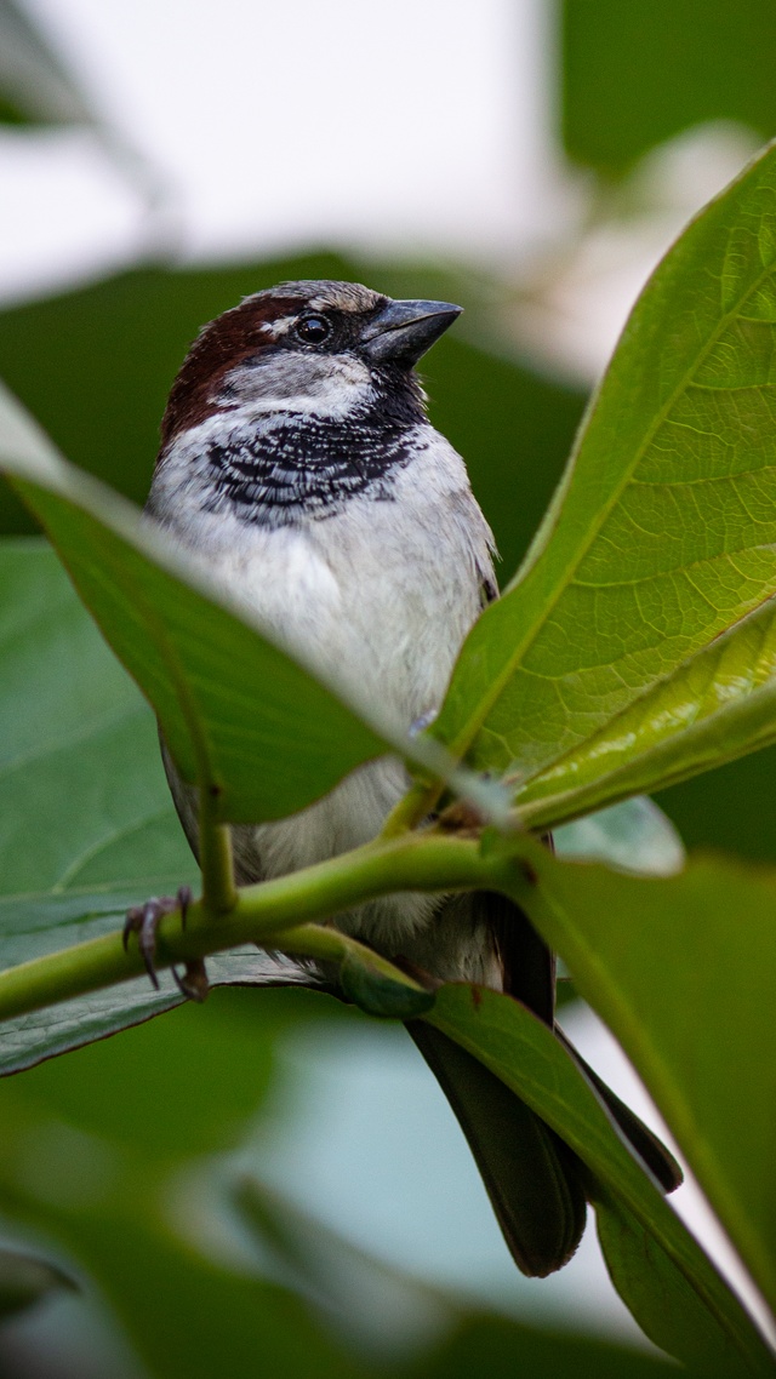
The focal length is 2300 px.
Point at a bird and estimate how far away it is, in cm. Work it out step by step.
Location: (376, 631)
Edge pixels: (266, 293), (541, 1272)
Apparent size = √((541 - 266)² + (1272 - 293)²) = 1017 px
Real size ≈ 14.0 cm
Depth = focal length × real size / apparent size = 2300 × 14.0 / 1017 = 31.7 cm
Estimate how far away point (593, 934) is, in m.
0.19
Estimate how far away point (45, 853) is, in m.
0.28
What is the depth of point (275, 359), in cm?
35.5
